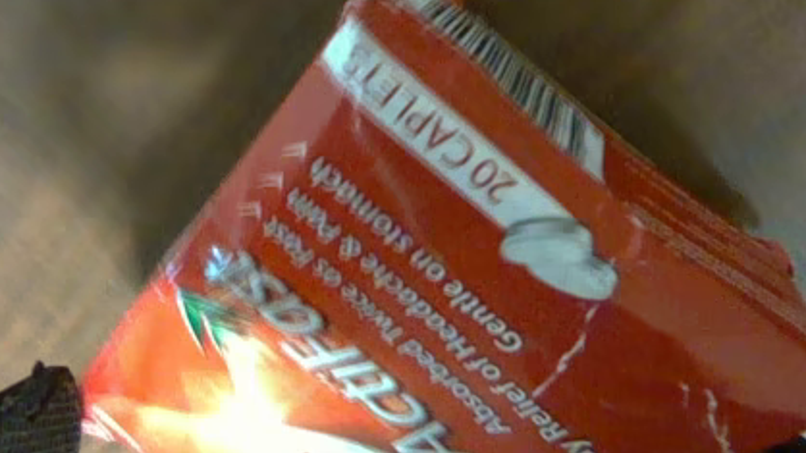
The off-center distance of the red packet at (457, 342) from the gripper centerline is 0.01 m right.
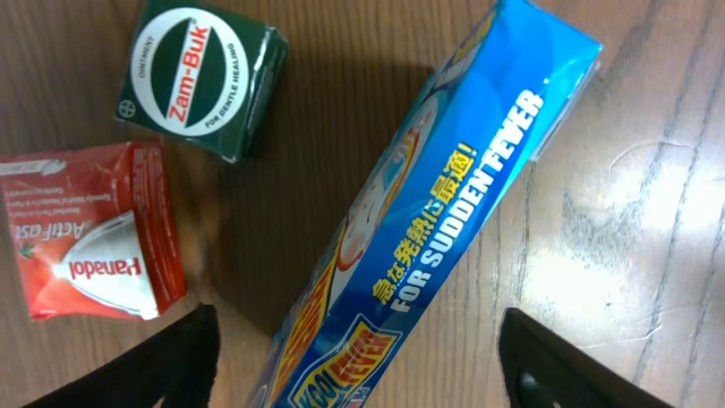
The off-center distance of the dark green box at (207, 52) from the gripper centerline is 0.07 m left.
